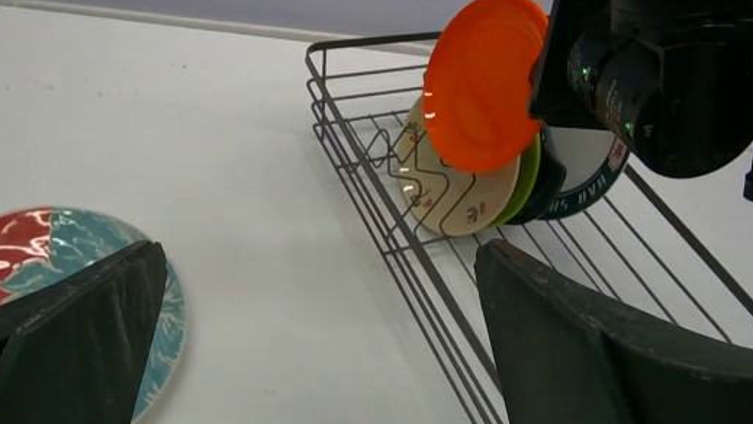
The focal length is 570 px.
TCP to the orange plate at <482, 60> along tool axis	309 millimeters
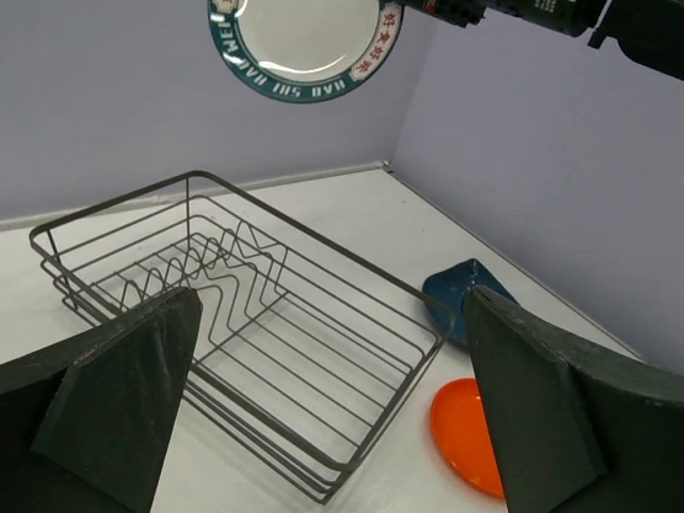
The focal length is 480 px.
TCP to the patterned plate at <300, 23> along tool axis	397 millimeters
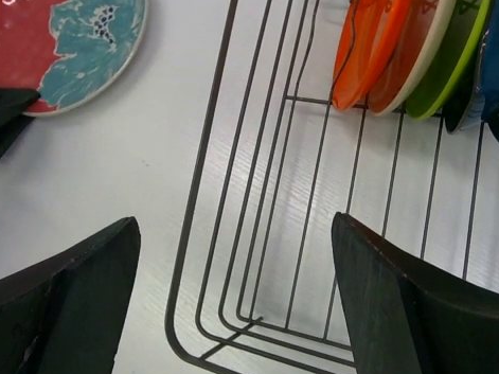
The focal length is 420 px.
TCP to the lime green plate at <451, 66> along tool axis	121 millimeters
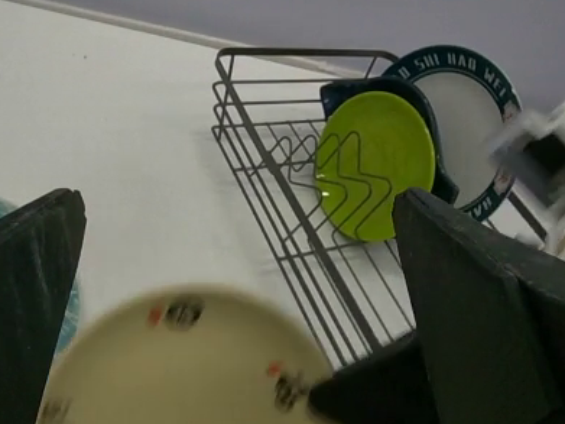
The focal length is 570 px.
TCP to the lime green plate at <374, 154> along tool axis	264 millimeters
